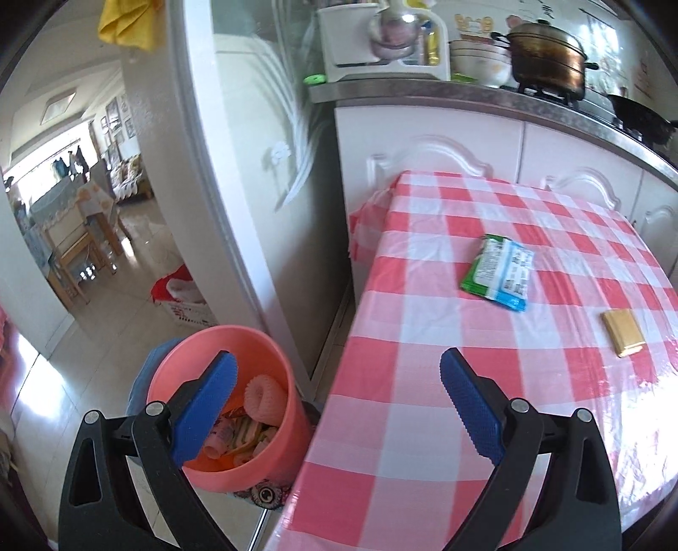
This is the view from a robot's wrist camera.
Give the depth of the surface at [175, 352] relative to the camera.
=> 0.306 meters.
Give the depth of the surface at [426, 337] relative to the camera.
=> 0.213 meters.
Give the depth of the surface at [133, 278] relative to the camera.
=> 1.416 meters.
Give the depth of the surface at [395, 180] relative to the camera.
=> 0.532 meters.
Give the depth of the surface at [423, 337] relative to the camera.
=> 0.214 meters.
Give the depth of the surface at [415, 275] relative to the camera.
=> 0.271 meters.
